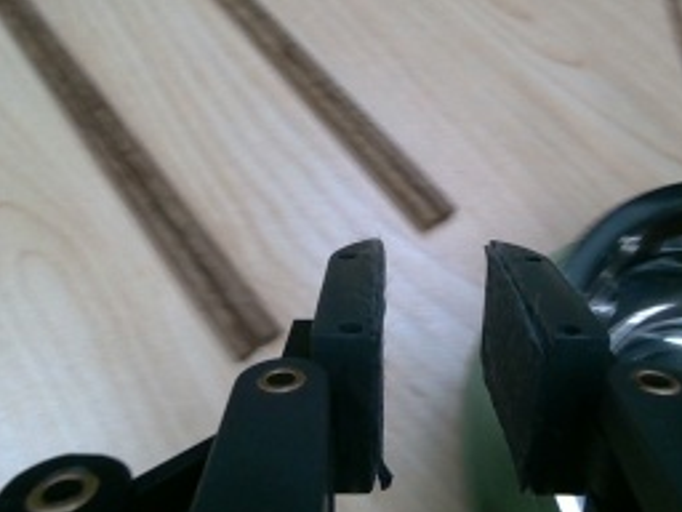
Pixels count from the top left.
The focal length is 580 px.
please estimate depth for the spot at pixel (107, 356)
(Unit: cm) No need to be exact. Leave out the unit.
18
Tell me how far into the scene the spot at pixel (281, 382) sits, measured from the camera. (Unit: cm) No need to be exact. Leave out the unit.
7
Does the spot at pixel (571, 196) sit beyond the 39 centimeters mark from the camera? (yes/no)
No.
